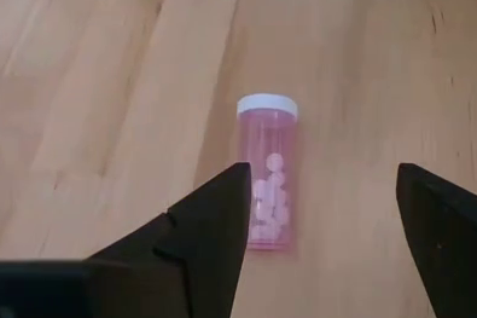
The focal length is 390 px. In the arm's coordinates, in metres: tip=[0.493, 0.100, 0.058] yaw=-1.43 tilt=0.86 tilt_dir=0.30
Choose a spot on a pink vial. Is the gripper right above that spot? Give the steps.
Pink vial: pixel (266, 109)
Going straight down, the gripper lands at: (347, 222)
Offset right in the image ≈ -0.029 m
Offset up in the image ≈ 0.043 m
Image right, in the arm's axes = (cos(yaw), sin(yaw)) = (cos(-1.43), sin(-1.43)) = (0.140, -0.990)
Image up, in the arm's axes = (-sin(yaw), cos(yaw)) = (0.990, 0.140)
Move = offset right × image right + offset up × image up = -0.029 × (0.140, -0.990) + 0.043 × (0.990, 0.140) = (0.039, 0.035) m
Goal = tip + move = (0.493, 0.100) + (0.039, 0.035) = (0.532, 0.135) m
Length of the move = √(0.039² + 0.035²) = 0.052 m
Lined up (within 0.02 m)? 0.052 ≥ 0.02, so no
